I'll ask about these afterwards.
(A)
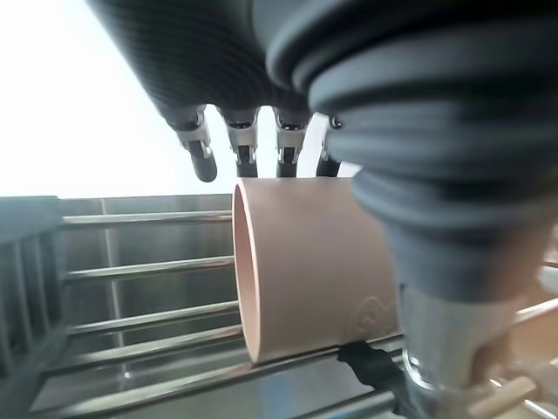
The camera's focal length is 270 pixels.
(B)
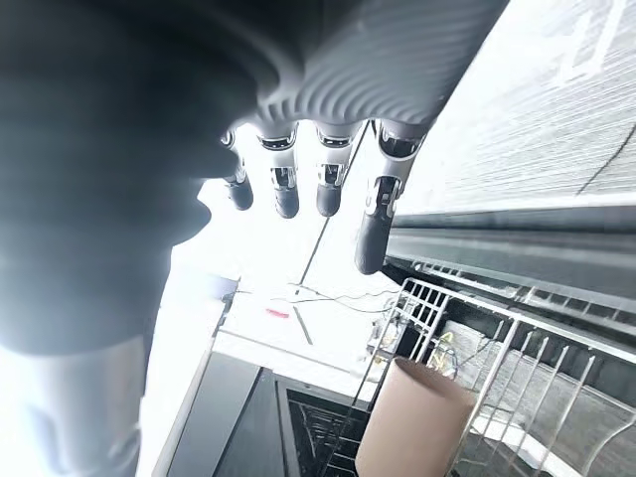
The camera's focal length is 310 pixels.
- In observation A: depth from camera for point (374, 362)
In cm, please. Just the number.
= 12.9
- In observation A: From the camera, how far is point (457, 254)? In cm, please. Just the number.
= 6.2
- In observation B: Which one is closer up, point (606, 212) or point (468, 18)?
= point (468, 18)
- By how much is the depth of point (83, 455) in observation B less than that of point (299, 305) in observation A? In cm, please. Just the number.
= 4.8
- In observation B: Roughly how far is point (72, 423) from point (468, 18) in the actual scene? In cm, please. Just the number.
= 10.8
